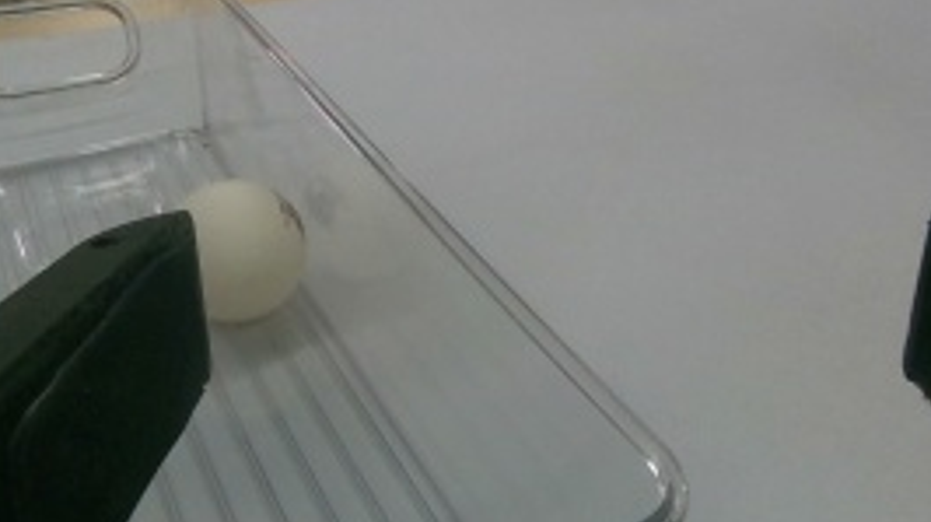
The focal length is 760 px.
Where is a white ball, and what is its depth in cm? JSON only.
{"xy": [250, 250], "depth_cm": 20.8}
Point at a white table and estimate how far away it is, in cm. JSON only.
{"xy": [715, 124], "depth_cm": 35.7}
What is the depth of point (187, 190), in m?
0.274
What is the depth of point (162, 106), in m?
0.296
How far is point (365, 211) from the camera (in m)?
0.187
